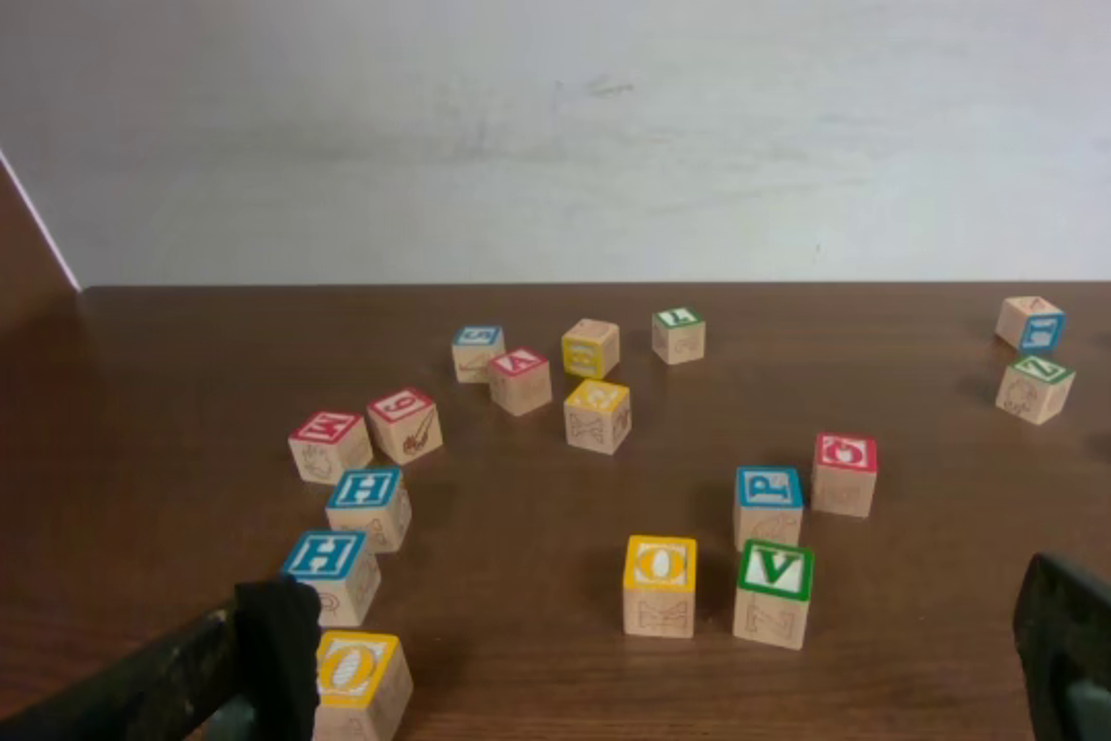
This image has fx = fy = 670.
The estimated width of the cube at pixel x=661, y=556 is 3 centimeters.
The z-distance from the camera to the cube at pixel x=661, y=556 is 29 centimeters.
